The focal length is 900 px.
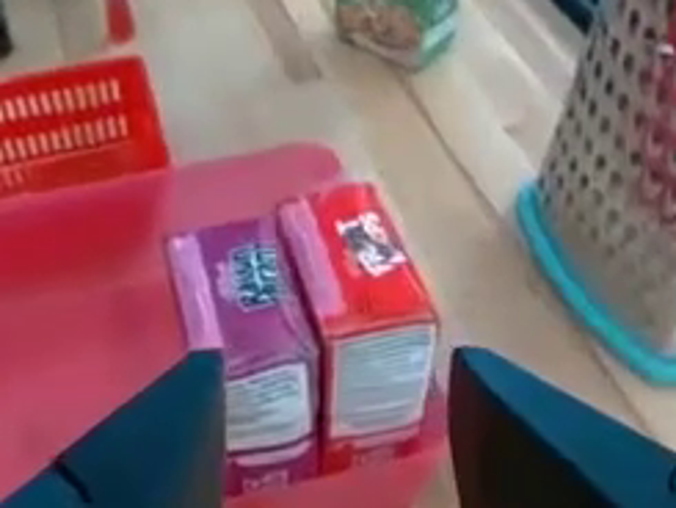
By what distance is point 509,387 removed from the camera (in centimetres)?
9.5

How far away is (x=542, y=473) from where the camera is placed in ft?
0.267

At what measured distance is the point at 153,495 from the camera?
0.225 feet

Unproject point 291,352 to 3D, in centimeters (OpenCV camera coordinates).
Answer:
(-1.6, 3.2, 29.5)

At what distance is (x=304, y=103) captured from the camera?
58.4cm

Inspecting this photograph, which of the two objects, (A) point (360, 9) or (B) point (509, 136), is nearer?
(B) point (509, 136)

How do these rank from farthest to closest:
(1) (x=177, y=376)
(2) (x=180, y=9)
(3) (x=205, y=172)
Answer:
(2) (x=180, y=9) > (3) (x=205, y=172) > (1) (x=177, y=376)

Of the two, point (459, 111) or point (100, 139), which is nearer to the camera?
point (100, 139)

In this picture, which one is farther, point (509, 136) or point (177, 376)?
point (509, 136)

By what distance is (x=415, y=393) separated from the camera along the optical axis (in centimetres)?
32.9

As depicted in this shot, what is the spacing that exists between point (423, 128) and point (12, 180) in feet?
0.836

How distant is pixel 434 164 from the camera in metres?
0.544

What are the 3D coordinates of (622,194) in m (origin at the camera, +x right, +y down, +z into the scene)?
(0.127, -0.027, 0.416)

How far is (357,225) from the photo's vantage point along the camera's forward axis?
0.331 meters

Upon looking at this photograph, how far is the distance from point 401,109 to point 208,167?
0.586ft

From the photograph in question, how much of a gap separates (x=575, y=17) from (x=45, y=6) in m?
0.390

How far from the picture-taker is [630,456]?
7.9 centimetres

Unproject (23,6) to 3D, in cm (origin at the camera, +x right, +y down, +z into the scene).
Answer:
(-24.0, -18.8, 66.7)

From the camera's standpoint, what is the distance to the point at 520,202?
51.1 centimetres

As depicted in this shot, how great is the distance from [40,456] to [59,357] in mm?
56

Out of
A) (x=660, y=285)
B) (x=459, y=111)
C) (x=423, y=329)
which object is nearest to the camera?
(x=423, y=329)

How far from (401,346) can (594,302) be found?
0.593 feet

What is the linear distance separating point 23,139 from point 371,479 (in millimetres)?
313
